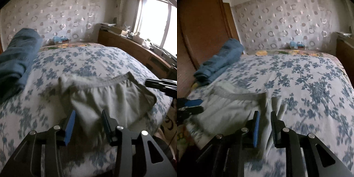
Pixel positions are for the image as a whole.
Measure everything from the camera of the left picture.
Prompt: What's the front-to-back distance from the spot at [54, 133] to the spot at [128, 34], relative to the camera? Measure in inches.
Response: 54 inches.

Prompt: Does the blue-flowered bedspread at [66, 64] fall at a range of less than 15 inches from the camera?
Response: yep

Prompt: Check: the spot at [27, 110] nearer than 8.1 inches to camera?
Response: yep

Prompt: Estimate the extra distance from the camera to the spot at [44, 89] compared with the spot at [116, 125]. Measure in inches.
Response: It's 4 inches deeper.

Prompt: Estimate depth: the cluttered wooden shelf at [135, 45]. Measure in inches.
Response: Looks like 46 inches.

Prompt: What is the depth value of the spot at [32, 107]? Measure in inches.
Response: I'd estimate 6 inches.

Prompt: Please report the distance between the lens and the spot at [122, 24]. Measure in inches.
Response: About 59 inches.

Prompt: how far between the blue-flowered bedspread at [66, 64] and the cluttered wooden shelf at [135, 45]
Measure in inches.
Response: I get 57 inches.

